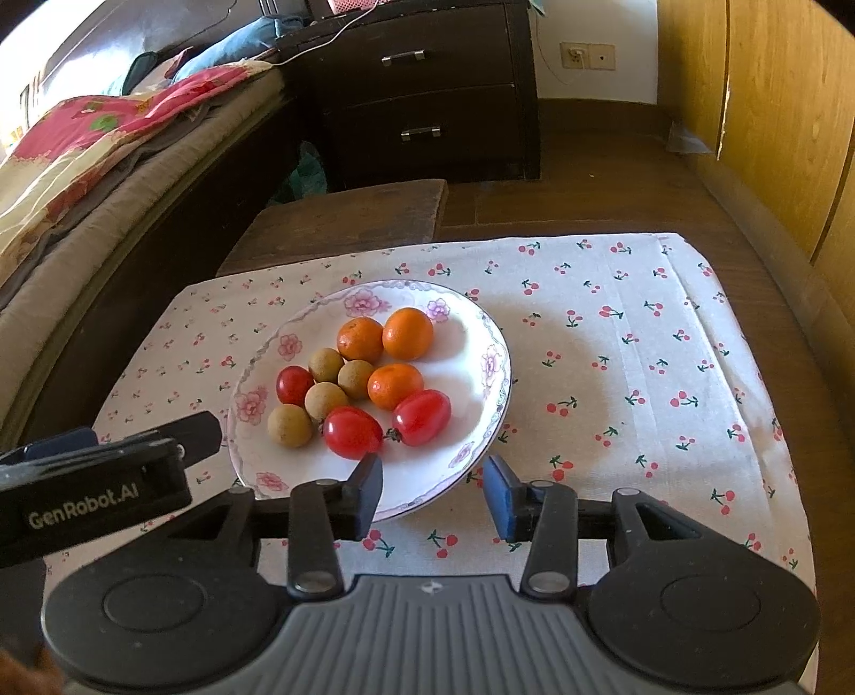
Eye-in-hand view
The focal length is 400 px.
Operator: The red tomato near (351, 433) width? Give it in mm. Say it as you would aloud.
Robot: Thirty-five millimetres
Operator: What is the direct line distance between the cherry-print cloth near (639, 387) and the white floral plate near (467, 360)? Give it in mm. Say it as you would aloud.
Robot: One hundred twelve millimetres
